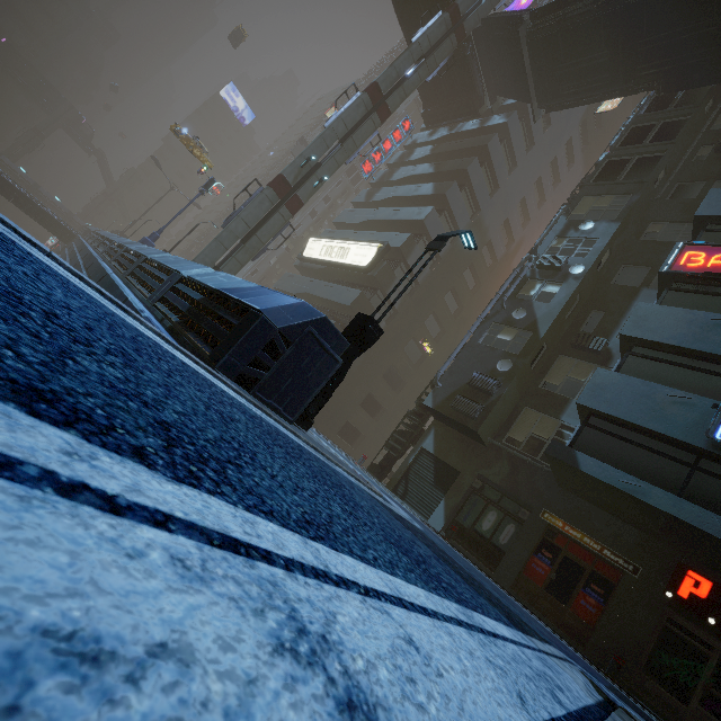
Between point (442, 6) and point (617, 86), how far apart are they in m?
14.4

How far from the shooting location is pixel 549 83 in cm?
2317

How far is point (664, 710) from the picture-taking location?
30.8 ft

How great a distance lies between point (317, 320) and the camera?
6766mm

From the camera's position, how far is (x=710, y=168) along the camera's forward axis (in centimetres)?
1811

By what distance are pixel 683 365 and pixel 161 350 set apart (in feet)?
46.1

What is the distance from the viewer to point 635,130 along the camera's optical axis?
2059 cm

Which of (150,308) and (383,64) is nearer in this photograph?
(150,308)

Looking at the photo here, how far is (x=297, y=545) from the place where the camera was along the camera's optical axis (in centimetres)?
120

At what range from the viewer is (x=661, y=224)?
17.7m

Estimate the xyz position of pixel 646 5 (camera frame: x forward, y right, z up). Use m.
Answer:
(17.84, 14.14, 17.59)

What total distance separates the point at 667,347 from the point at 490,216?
79.6 feet

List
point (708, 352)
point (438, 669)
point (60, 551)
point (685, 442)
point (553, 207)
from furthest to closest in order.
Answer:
point (553, 207) > point (708, 352) > point (685, 442) > point (438, 669) > point (60, 551)

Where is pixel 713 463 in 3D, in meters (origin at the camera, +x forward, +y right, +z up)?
(9.39, 9.20, -2.69)

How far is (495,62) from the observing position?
1053 inches

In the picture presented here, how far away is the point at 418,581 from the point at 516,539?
13.0 metres

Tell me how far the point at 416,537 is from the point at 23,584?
5.00 m

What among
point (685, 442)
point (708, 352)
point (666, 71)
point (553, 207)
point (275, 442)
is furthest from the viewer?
point (553, 207)

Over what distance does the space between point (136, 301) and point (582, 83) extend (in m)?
27.7

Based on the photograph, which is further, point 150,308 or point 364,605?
point 150,308

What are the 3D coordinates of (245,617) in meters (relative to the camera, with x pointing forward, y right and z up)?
(0.65, -0.21, -0.47)

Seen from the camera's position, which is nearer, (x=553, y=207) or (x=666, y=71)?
(x=666, y=71)

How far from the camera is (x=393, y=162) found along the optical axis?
3716 cm
